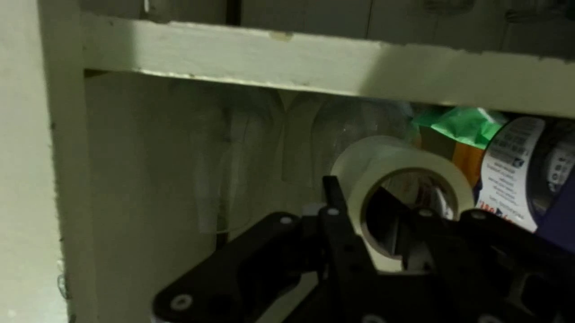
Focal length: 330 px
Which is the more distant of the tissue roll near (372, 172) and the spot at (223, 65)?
The more distant is the tissue roll near (372, 172).

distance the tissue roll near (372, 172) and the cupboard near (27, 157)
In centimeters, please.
That's roughly 13.8 centimeters.

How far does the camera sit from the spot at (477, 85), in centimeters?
About 12.8 centimeters.

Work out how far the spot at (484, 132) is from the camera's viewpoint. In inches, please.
It's 8.4 inches away.

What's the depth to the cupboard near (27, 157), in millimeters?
The camera is 122 millimeters from the cupboard near (27, 157).

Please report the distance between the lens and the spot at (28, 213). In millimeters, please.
Looks like 129 millimeters.

